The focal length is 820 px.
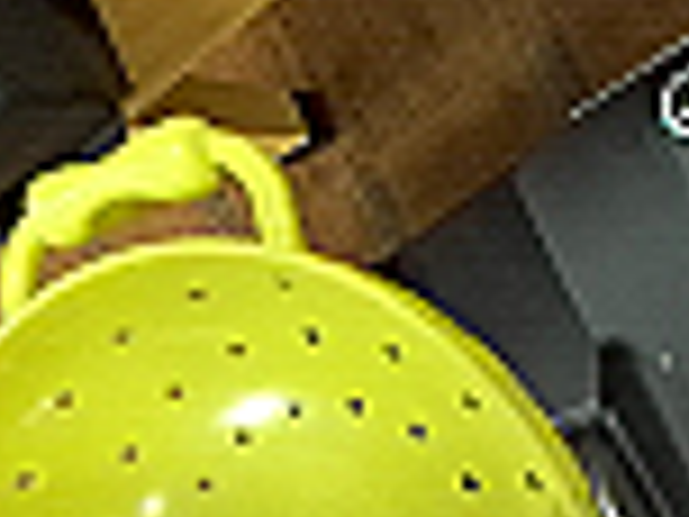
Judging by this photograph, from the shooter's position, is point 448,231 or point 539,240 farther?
point 448,231

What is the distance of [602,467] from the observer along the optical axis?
60.4 cm

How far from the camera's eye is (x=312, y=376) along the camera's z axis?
17.0 centimetres

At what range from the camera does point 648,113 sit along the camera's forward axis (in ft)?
2.029

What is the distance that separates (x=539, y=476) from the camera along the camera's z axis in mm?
152

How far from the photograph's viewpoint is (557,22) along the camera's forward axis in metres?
0.960

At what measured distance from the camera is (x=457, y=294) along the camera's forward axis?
0.762 metres

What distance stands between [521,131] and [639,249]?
1.343 ft

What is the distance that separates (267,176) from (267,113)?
0.930 m

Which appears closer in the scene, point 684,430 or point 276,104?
point 684,430

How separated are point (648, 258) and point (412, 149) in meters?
0.538

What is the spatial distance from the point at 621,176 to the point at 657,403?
18.2 cm

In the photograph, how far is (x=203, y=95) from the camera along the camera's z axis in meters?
1.004

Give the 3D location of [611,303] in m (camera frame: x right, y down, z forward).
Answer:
(0.217, 0.037, 0.642)

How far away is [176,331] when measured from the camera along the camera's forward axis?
0.538 ft

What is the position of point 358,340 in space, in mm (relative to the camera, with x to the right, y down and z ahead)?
(3, 16, 165)
